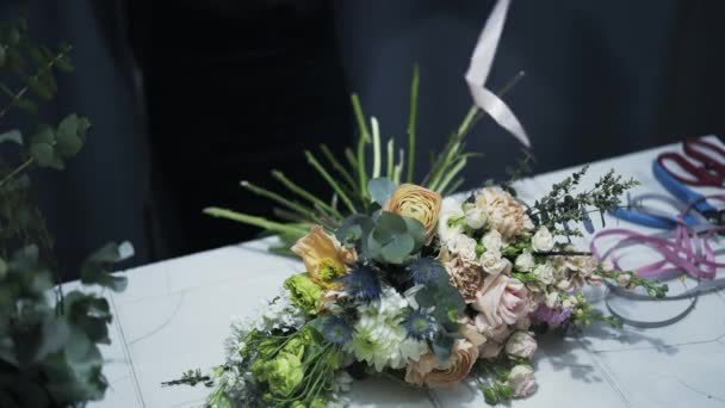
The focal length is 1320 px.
Looking at this photo, is the long green stem @ [413, 122] or the cream rose @ [444, 370] farther from where the picture was taken? Answer: The long green stem
What's the distance from my viewpoint to the green foliage sprig @ [578, 202]? Answer: Approx. 1.34 meters
Identify the one closer to the camera: the point at [50, 18] or the flower stem @ [254, 221]. Answer: The flower stem @ [254, 221]
Does the white chrysanthemum flower @ [384, 334] sit beyond the 3 meters mark from the camera? Answer: No
How far off is the point at [497, 142] from whoever took this picture? Answer: Approx. 2.15 meters
the depth at the point at [530, 88]? Answer: Approx. 2.11 meters
